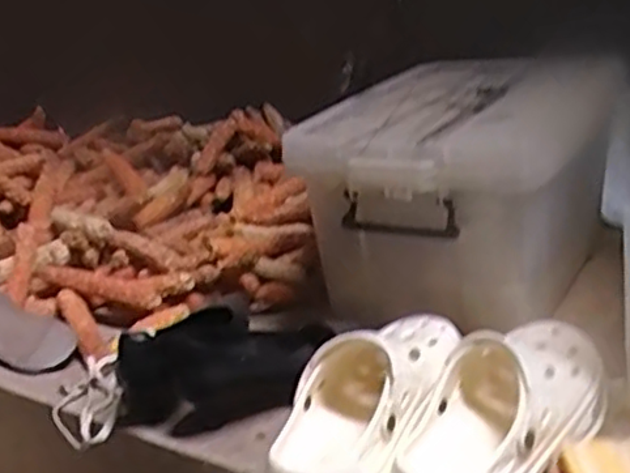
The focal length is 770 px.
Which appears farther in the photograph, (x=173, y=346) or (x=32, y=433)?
(x=32, y=433)

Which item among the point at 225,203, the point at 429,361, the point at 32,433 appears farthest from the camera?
the point at 225,203

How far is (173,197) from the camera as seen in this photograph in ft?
3.790

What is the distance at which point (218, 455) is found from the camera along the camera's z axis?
28.62 inches

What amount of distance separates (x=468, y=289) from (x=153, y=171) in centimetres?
69.2

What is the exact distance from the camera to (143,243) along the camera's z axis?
3.423ft

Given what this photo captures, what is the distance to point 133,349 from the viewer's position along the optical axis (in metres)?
0.782

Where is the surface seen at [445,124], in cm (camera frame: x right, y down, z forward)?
(13.6, -11.7, 80.8)

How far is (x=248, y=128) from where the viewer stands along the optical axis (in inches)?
51.85

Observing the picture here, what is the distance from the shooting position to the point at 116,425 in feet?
2.619

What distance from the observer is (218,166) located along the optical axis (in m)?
1.280

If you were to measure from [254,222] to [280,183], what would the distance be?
0.317ft

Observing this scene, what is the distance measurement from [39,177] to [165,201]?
0.312 meters

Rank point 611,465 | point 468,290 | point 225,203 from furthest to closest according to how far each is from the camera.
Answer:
1. point 225,203
2. point 468,290
3. point 611,465

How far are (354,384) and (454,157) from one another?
24.5 cm

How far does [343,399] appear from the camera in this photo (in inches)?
29.48

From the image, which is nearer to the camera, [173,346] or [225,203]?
[173,346]

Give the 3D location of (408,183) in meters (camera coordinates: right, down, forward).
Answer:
(0.091, -0.052, 0.753)

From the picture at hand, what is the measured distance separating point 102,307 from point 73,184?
40.2 centimetres

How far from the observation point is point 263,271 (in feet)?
3.241

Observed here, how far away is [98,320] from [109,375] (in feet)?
0.531

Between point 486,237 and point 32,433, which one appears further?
point 32,433

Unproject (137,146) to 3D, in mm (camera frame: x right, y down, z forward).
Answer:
(-309, -156, 1349)
